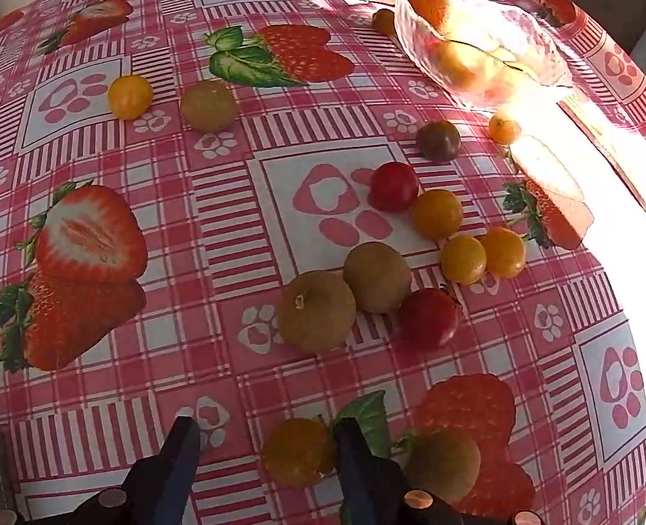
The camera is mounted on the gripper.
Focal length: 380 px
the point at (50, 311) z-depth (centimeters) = 12.0
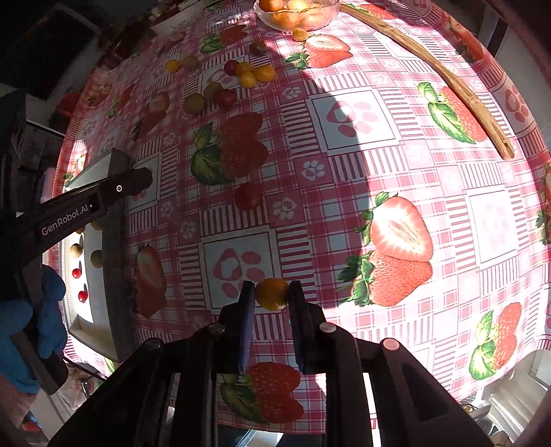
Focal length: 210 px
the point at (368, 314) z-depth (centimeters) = 14.3
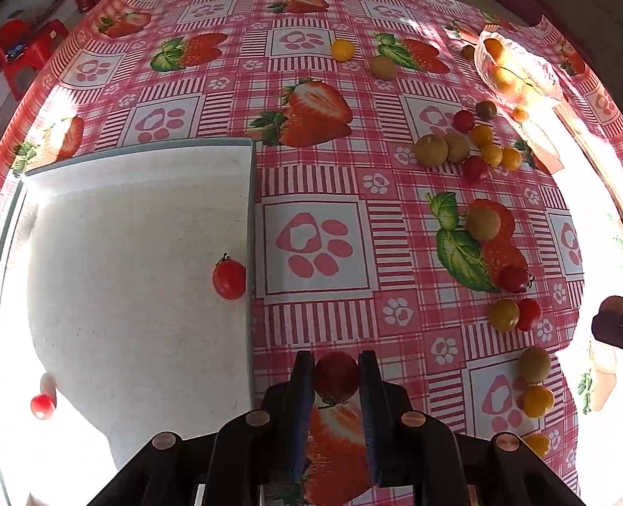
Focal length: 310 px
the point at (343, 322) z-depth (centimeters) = 17.7
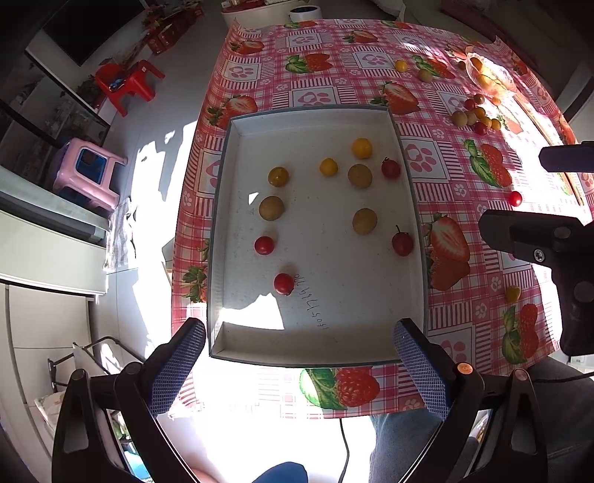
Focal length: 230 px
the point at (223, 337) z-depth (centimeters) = 22.9
